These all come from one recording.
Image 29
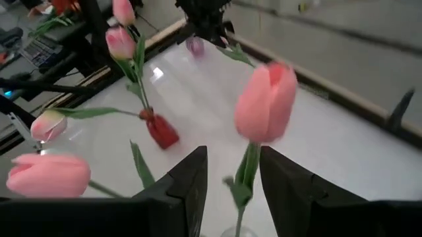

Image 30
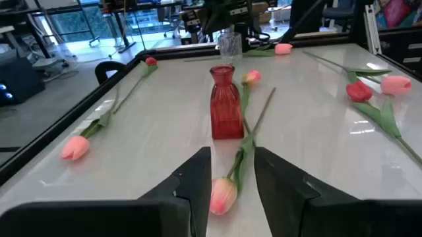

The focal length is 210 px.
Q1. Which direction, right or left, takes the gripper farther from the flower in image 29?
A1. right

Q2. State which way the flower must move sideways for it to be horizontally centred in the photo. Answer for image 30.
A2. left

